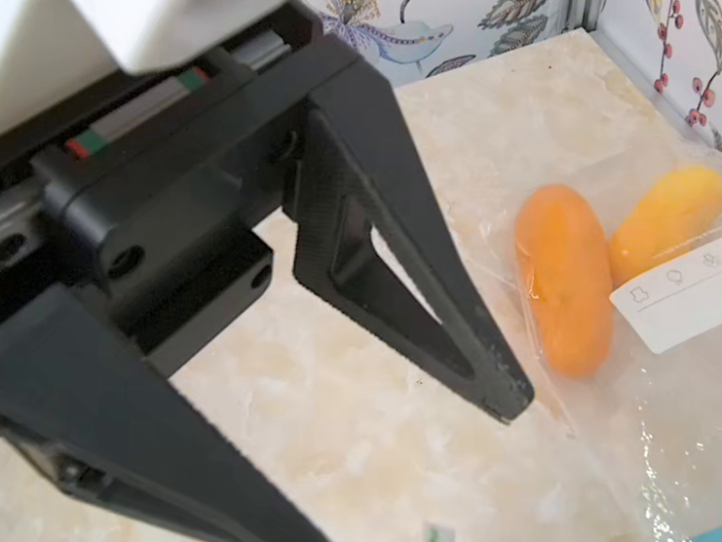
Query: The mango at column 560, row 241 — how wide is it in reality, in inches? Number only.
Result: 2.4
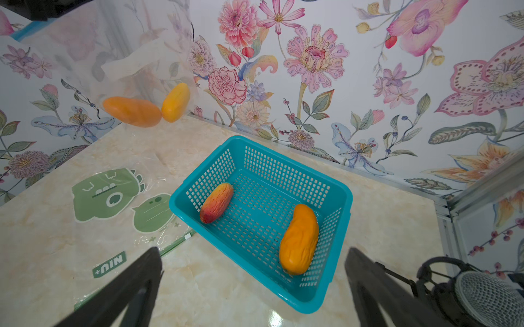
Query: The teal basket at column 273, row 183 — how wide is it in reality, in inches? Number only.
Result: 14.2
